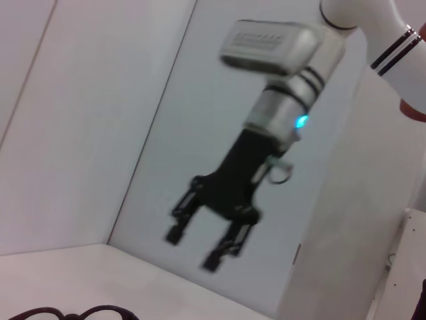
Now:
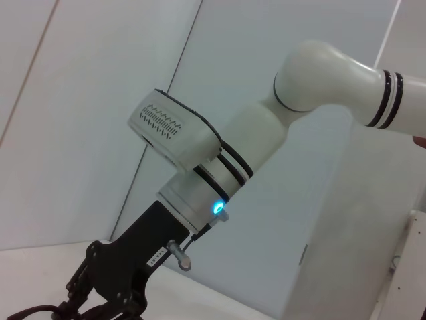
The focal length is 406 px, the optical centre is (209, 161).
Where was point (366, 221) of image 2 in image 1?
[362, 219]
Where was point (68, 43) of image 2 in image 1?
[64, 51]
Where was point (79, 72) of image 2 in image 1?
[75, 79]
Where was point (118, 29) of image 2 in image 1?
[112, 36]
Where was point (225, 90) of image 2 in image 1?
[219, 93]
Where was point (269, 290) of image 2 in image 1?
[264, 289]
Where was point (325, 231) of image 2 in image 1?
[321, 230]
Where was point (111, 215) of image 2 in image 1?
[108, 218]
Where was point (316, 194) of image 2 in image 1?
[309, 194]
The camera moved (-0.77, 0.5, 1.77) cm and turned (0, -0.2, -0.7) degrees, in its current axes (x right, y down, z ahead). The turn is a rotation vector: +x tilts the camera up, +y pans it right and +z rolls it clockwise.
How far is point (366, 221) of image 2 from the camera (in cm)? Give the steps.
Same point in image 1: (362, 219)
Lens distortion: small
Corrected for the turn = (362, 219) rotated by (0, 0.2, 0.7) degrees = (363, 221)
Parallax in x = 363 - 366 = -3 px, too small to triangulate
Estimated depth ≈ 168.1 cm
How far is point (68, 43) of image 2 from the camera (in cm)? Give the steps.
Same point in image 1: (64, 51)
Lens distortion: small
Corrected for the turn = (64, 51) rotated by (0, 0.2, 0.7) degrees = (67, 49)
Parallax in y = 49 - 43 = 6 px, too small to triangulate
Estimated depth ≈ 56.5 cm
